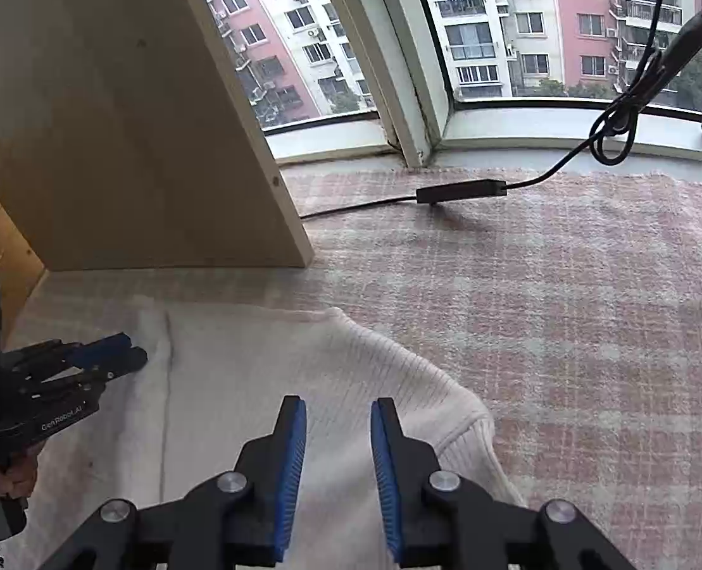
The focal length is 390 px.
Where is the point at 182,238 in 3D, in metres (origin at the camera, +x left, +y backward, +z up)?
(0.148, -0.321, 0.043)

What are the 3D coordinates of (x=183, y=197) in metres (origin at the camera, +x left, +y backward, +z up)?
(0.131, -0.284, 0.071)

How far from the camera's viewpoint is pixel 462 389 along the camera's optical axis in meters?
0.20

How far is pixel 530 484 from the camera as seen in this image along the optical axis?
0.528 ft

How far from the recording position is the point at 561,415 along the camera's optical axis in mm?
174

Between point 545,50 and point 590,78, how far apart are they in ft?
0.15

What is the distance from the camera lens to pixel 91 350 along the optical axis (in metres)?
0.25

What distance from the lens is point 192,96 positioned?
0.21 metres

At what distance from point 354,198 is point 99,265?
13.07 inches

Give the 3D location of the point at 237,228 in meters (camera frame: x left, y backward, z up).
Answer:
(0.086, -0.289, 0.044)

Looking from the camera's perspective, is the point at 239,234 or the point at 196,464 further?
the point at 239,234

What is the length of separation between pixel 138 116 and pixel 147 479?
0.27 meters

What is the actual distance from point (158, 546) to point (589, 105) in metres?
0.39

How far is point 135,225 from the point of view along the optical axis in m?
0.33

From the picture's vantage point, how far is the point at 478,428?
17.9 cm

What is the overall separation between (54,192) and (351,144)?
34.5cm

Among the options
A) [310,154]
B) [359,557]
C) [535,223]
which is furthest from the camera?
[310,154]

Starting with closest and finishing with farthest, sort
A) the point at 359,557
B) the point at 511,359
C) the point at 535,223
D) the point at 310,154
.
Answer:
1. the point at 359,557
2. the point at 511,359
3. the point at 535,223
4. the point at 310,154

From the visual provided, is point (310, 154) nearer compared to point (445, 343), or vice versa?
point (445, 343)

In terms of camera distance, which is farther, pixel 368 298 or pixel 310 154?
pixel 310 154

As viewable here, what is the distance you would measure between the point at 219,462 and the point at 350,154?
27.8 cm

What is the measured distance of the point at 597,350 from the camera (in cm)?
18.6

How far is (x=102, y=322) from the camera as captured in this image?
1.148 ft
